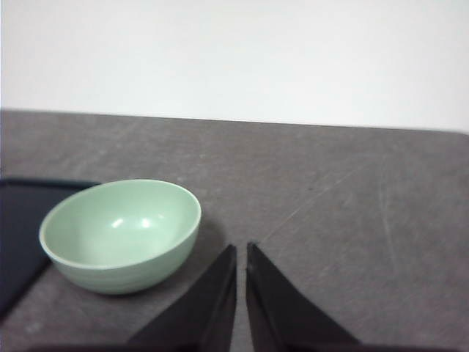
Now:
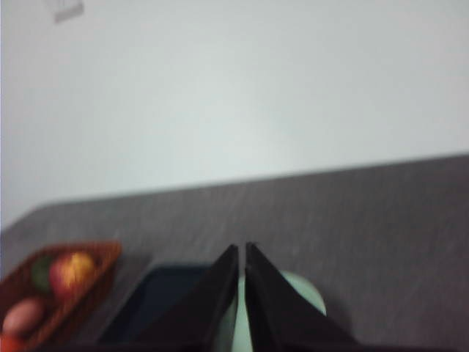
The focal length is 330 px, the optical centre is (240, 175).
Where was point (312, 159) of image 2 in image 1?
[215, 105]
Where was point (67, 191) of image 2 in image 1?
out of view
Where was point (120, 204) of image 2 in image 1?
out of view
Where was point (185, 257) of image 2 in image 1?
[46, 173]
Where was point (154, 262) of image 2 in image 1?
[5, 174]
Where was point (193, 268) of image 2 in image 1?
[55, 183]
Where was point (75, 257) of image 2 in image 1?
out of view
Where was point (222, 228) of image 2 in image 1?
[101, 152]
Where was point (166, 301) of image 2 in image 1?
[10, 211]
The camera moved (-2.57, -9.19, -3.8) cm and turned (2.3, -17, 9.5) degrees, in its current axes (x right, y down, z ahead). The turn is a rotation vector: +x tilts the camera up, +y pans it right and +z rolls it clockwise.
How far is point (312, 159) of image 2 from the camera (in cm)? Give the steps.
Same point in image 1: (215, 105)
Lens distortion: small
With the camera's turn undone = (215, 105) rotated by (-2.3, 17, -9.5) degrees = (303, 115)
Parallax in y = 115 - 159 = -44 px
Pixels from centre = 115 - 175 = -60 px
Depth = (focal length · move down - pixels from centre · move ahead) / parallax = (330 · (-9.19) - (-60) · (-3.8)) / (-44) = (-3032.7 - 228) / (-44) = -3260.7 / (-44) = 74.1 cm
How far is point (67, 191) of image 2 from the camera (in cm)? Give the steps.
Same point in image 1: out of view, so can't triangulate
Depth ≈ 98.3 cm
